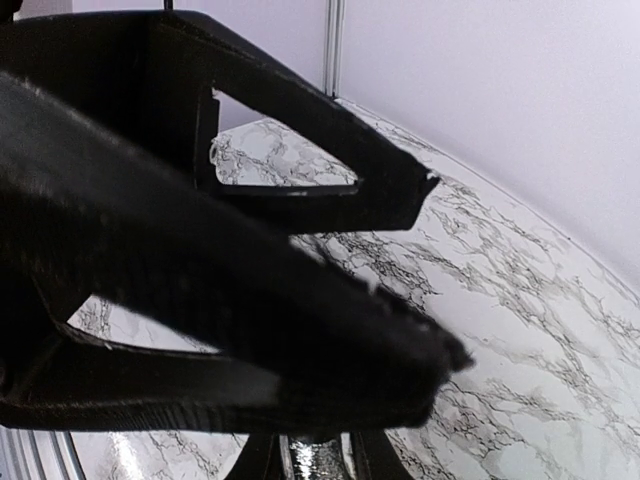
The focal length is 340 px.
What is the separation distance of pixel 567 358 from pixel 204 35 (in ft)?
1.487

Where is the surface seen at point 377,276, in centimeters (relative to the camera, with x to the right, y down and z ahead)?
(7.8, 4.7, 40.4)

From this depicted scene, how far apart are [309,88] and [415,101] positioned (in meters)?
0.677

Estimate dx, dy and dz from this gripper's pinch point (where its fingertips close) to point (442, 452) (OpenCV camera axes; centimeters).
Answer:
(11.7, 14.3, 16.2)

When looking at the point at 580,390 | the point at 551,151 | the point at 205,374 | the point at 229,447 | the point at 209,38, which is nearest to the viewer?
the point at 205,374

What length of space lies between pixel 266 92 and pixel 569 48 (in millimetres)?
554

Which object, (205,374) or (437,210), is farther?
(437,210)

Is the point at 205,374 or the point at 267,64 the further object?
the point at 267,64

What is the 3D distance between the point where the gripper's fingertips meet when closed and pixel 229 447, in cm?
22.3

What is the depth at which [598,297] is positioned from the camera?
1.237 feet

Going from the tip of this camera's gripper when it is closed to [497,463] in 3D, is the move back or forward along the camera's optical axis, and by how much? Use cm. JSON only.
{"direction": "forward", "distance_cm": 14.8}

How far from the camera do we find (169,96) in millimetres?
77

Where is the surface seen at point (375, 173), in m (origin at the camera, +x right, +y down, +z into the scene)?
(0.014, -0.014, 0.075)

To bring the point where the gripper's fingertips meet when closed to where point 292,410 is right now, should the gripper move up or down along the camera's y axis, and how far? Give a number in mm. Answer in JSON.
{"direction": "up", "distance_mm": 30}

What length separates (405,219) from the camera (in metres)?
0.081

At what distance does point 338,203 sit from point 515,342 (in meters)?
0.364

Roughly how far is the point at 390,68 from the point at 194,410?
76.6 cm

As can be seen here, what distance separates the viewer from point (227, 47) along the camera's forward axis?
0.222 feet

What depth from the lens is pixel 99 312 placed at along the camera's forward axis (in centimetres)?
35.0

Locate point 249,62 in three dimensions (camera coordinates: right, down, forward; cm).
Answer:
(-1.4, -3.8, 6.8)

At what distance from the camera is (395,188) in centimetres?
7.6

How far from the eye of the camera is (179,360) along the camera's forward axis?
45 mm

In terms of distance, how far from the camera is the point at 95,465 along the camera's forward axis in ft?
0.743

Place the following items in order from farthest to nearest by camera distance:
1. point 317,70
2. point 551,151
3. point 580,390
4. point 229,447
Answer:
point 317,70, point 551,151, point 580,390, point 229,447

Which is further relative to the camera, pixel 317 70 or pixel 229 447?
pixel 317 70

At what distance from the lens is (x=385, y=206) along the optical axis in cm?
7.9

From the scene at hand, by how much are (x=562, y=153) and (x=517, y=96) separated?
0.121m
